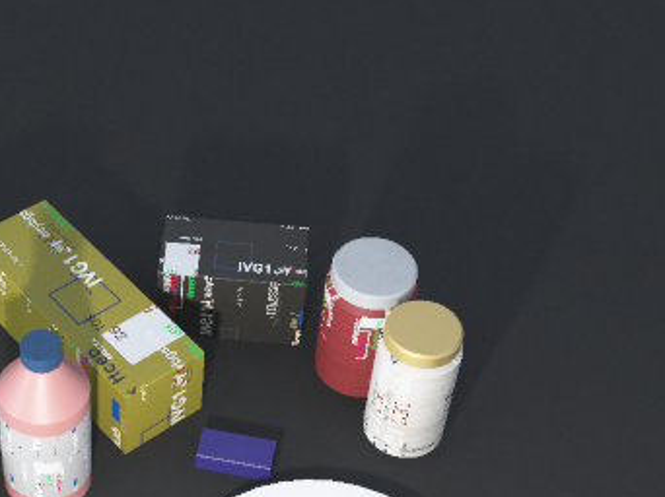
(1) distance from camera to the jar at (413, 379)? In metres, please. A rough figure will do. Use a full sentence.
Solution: From where the picture was taken, the jar at (413, 379) is about 1.2 meters away.
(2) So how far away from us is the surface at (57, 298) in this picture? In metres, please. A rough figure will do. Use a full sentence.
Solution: The distance from the camera to the surface at (57, 298) is 1.3 meters.
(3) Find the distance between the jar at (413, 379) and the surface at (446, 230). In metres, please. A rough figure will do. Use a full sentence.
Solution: The jar at (413, 379) and the surface at (446, 230) sit about 0.3 meters from each other.
